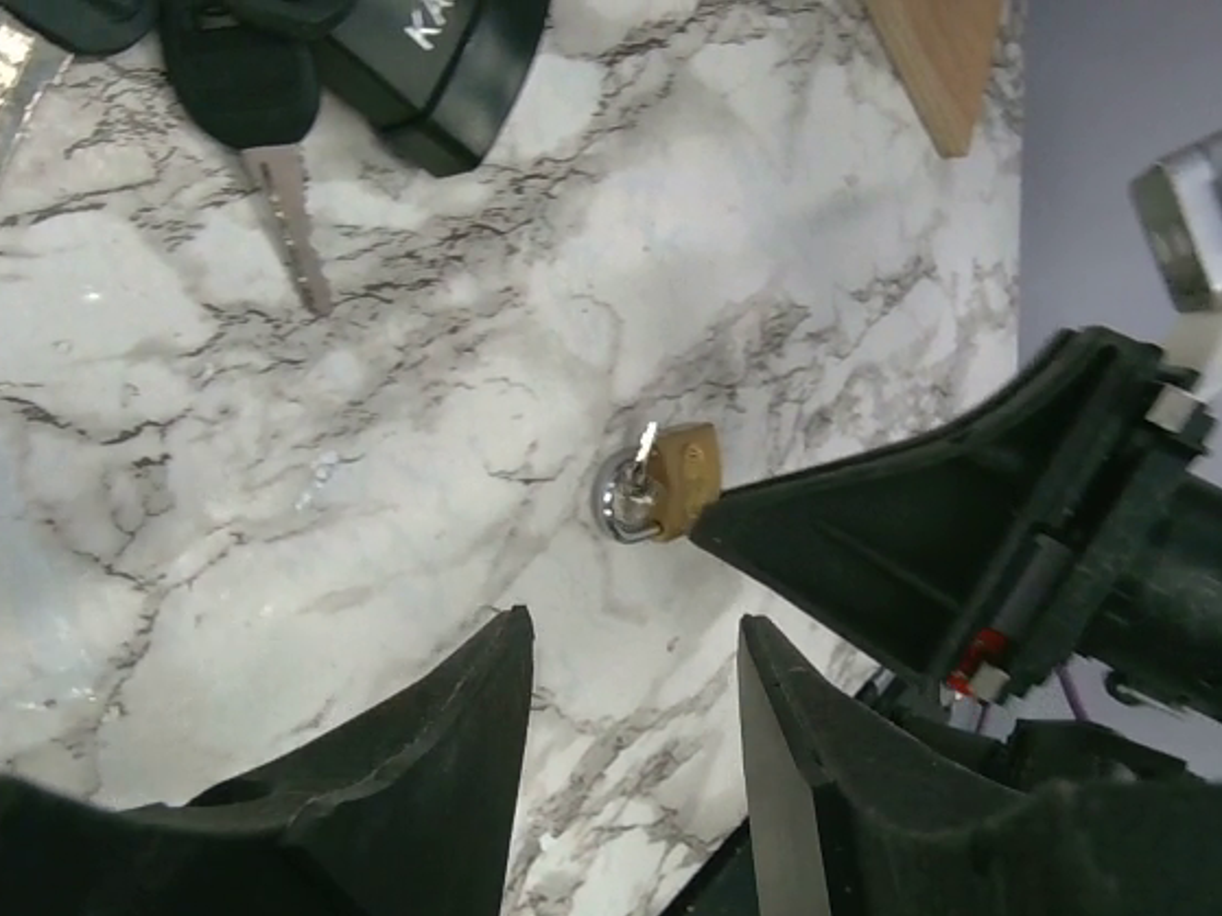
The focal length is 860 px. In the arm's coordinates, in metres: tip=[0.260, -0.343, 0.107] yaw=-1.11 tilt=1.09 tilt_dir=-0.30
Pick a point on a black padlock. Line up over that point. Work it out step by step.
Black padlock: at (431, 64)
Where the gripper would land: (333, 566)
Error right in the image ≈ 0.013 m
Error up in the image ≈ 0.110 m
Image right, in the arm's axes = (cos(yaw), sin(yaw)) = (cos(-1.11), sin(-1.11)) = (0.445, -0.896)
Image up, in the arm's axes = (-sin(yaw), cos(yaw)) = (0.896, 0.445)
Move = error right × image right + error up × image up = 0.013 × (0.445, -0.896) + 0.110 × (0.896, 0.445) = (0.104, 0.037) m
New position = tip + move = (0.260, -0.343) + (0.104, 0.037) = (0.364, -0.306) m
Length of the move = √(0.104² + 0.037²) = 0.110 m
Already lined up (within 0.02 m)? 0.110 ≥ 0.02, so no
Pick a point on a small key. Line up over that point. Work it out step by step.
Small key: at (42, 31)
Where the gripper would land: (333, 566)
Error right in the image ≈ -0.050 m
Error up in the image ≈ 0.103 m
Image right, in the arm's axes = (cos(yaw), sin(yaw)) = (cos(-1.11), sin(-1.11)) = (0.445, -0.896)
Image up, in the arm's axes = (-sin(yaw), cos(yaw)) = (0.896, 0.445)
Move = error right × image right + error up × image up = -0.050 × (0.445, -0.896) + 0.103 × (0.896, 0.445) = (0.070, 0.091) m
New position = tip + move = (0.260, -0.343) + (0.070, 0.091) = (0.330, -0.252) m
Length of the move = √(0.070² + 0.091²) = 0.115 m
Already lined up (within 0.02 m)? 0.115 ≥ 0.02, so no
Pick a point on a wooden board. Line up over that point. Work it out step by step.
Wooden board: at (936, 36)
Where the gripper would land: (333, 566)
Error right in the image ≈ 0.313 m
Error up in the image ≈ 0.203 m
Image right, in the arm's axes = (cos(yaw), sin(yaw)) = (cos(-1.11), sin(-1.11)) = (0.445, -0.896)
Image up, in the arm's axes = (-sin(yaw), cos(yaw)) = (0.896, 0.445)
Move = error right × image right + error up × image up = 0.313 × (0.445, -0.896) + 0.203 × (0.896, 0.445) = (0.321, -0.190) m
New position = tip + move = (0.260, -0.343) + (0.321, -0.190) = (0.581, -0.533) m
Length of the move = √(0.321² + (-0.190)²) = 0.373 m
Already lined up (within 0.02 m)? 0.373 ≥ 0.02, so no
